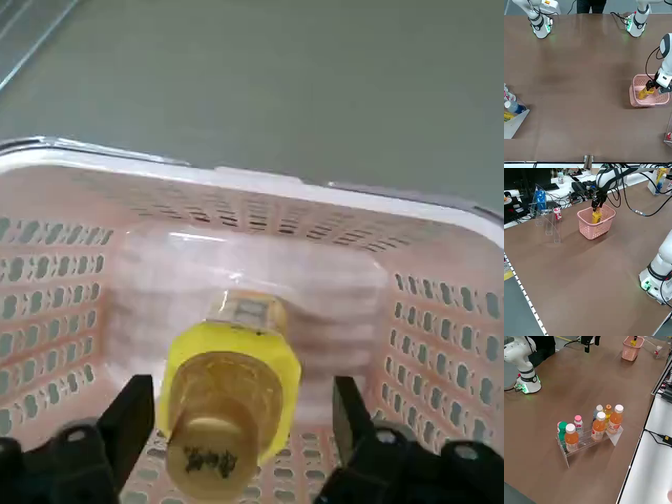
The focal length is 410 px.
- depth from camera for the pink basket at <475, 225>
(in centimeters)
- ~17.4 centimetres
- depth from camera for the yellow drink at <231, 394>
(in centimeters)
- ~14.5 centimetres
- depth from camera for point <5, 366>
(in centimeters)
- ~23.6 centimetres
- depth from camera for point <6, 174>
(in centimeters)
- ~18.2 centimetres
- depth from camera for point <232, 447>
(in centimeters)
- ~12.8 centimetres
